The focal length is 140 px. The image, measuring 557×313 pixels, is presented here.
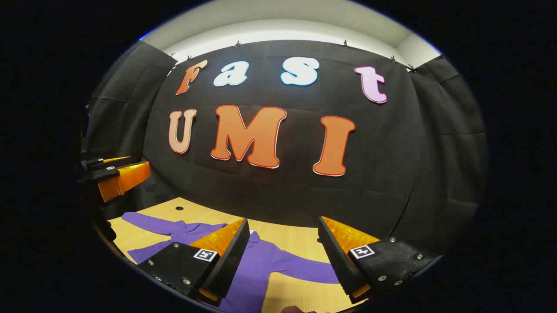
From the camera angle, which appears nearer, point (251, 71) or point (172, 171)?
point (251, 71)

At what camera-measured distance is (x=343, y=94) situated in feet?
1.704

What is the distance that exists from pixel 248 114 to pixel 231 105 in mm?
109

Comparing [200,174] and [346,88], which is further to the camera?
[200,174]

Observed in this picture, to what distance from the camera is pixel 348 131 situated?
0.549 m

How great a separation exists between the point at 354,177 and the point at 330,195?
156 millimetres

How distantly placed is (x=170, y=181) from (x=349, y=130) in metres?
1.144

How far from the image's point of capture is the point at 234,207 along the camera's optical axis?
738 millimetres

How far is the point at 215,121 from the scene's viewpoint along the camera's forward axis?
620mm

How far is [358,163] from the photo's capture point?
1.893 ft

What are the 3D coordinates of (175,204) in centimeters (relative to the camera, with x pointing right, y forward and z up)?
(-67.1, 67.5, -32.3)

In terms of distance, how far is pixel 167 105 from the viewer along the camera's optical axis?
589mm

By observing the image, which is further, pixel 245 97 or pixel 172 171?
pixel 172 171

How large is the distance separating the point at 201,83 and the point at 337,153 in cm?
85.3

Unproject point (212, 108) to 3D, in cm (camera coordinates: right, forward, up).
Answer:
(-34.1, 61.4, 30.3)

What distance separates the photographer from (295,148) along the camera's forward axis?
0.596 metres

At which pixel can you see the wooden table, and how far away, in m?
(296, 243), 0.534 m

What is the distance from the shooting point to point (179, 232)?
1.384ft
